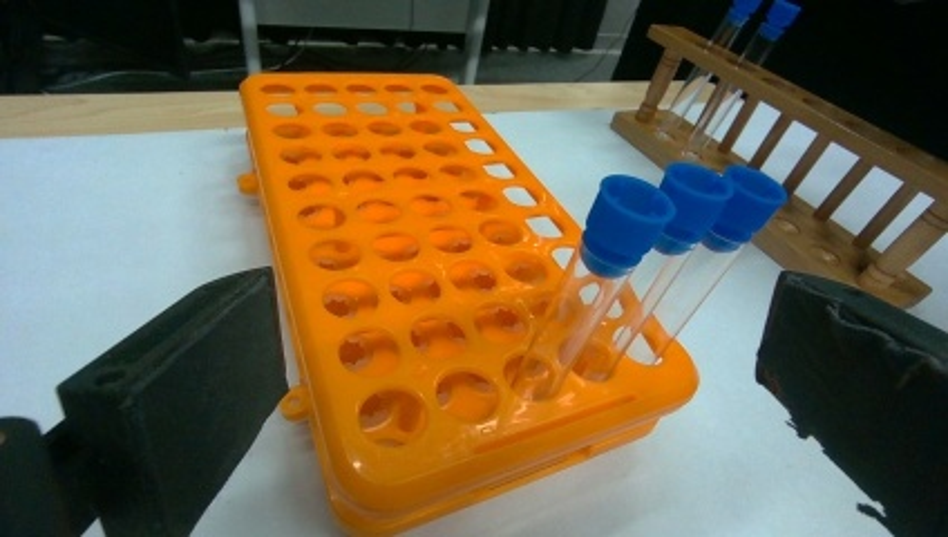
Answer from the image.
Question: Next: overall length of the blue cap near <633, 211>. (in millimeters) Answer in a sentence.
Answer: End to end, the blue cap near <633, 211> spans about 23 mm.

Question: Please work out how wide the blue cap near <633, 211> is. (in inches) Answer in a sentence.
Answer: In reality, the blue cap near <633, 211> is 0.6 in wide.

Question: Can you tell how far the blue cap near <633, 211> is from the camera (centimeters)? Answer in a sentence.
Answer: The camera sees the blue cap near <633, 211> at a depth of 10.5 cm.

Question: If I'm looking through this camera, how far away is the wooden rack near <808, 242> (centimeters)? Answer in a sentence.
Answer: The distance between the lens and the wooden rack near <808, 242> is 31.0 cm.

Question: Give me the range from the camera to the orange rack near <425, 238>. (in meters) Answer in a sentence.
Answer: The camera is separated from the orange rack near <425, 238> by 0.190 m.

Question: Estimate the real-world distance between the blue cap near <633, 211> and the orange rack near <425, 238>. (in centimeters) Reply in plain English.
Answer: Straight-line distance, the blue cap near <633, 211> to the orange rack near <425, 238>: 10.1 cm.

